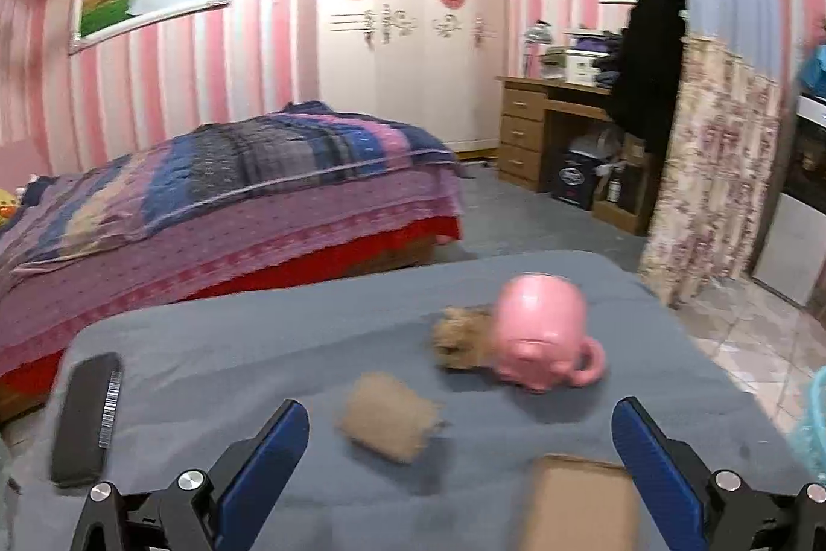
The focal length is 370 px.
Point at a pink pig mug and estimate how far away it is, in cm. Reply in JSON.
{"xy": [543, 346], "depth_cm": 25.9}
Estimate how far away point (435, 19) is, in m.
2.136
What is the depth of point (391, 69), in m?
2.181
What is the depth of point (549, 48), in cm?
210.6
